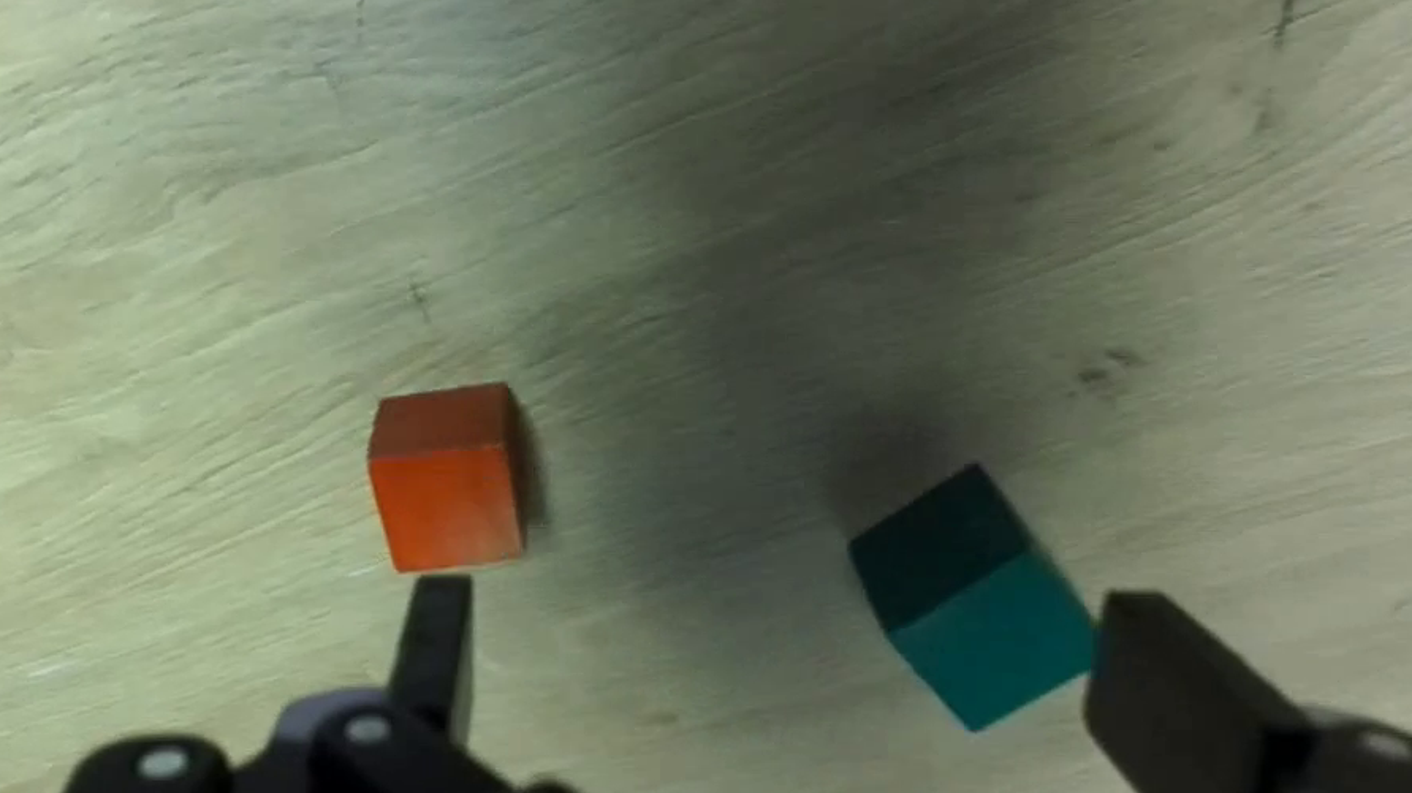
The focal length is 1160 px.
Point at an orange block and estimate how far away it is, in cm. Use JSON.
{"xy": [445, 432], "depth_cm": 32.3}
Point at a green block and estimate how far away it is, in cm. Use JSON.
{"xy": [980, 611], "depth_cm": 32.7}
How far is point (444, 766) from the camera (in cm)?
11.7
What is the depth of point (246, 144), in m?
0.305
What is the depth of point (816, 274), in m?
0.326
